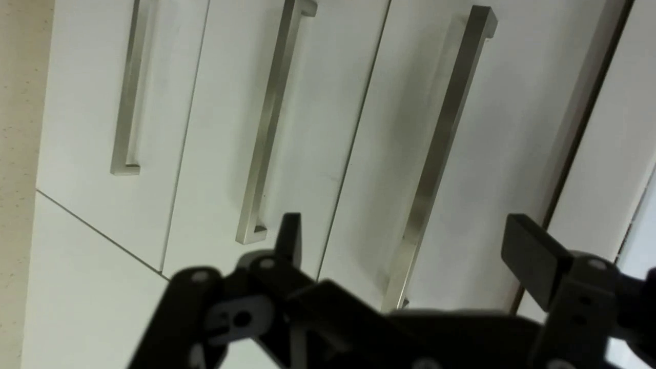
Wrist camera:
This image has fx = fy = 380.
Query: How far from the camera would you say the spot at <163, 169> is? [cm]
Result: 47.7 cm
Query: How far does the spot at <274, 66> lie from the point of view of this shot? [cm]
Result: 34.2 cm
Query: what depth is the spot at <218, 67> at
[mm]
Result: 419 mm
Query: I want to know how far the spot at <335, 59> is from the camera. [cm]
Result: 34.2 cm
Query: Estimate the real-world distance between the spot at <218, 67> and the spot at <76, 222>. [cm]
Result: 39.4 cm
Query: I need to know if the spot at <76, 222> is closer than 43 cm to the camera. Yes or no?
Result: No
